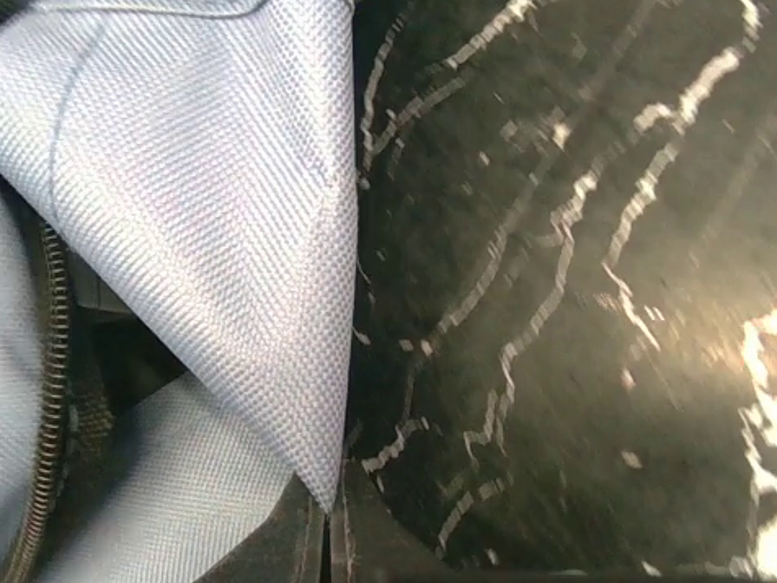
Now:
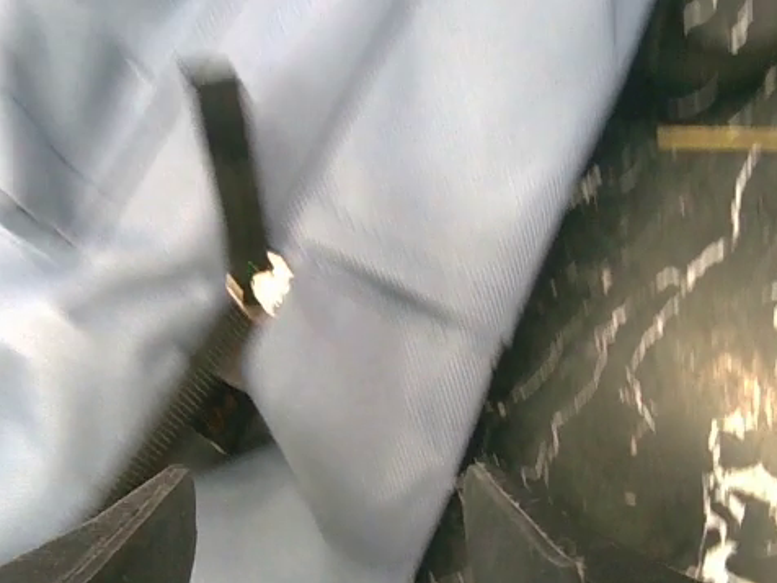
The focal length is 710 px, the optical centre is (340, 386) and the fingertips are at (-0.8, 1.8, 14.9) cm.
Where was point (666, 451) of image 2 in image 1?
[679, 378]
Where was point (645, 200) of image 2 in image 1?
out of view
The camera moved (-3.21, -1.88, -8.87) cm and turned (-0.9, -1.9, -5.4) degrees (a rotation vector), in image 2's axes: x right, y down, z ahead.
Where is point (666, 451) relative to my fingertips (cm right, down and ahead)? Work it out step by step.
Same point in image 1: (679, 378)
Lens distortion: small
Corrected for the turn = (679, 378) rotated by (0.9, 1.9, 5.4) degrees = (708, 400)
Parallax in y = 400 - 451 = -51 px
Pixels from centre = 400 - 386 = 14 px
Depth = (focal length × move down - pixels from centre × move ahead) / parallax = (710 × (-1.88) - 14 × (-8.87)) / (-51) = (-1334.8 - (-124.18)) / (-51) = -1210.62 / (-51) = 23.7 cm
Right of the camera = (x - centre x) × depth / focal length = (666 - 340) × 23.7 / 710 = 10.9 cm
Down from the camera = (y - centre y) × depth / focal length = (451 - 386) × 23.7 / 710 = 2.2 cm
Offset = (right, down, depth) - fingertips = (10.9, 2.2, 23.7) - (-0.8, 1.8, 14.9) = (11.7, 0.4, 8.8) cm
Between the fingers? no
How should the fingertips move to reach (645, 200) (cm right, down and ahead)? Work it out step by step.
Same point in image 1: out of view, so can't triangulate
Depth ≈ 24.8 cm
Right of the camera = (x - centre x) × depth / focal length = (645 - 340) × 24.8 / 710 = 10.7 cm
Down from the camera = (y - centre y) × depth / focal length = (200 - 386) × 24.8 / 710 = -6.5 cm
Offset = (right, down, depth) - fingertips = (10.7, -6.5, 24.8) - (-0.8, 1.8, 14.9) = (11.5, -8.3, 9.9) cm
Between the fingers? no
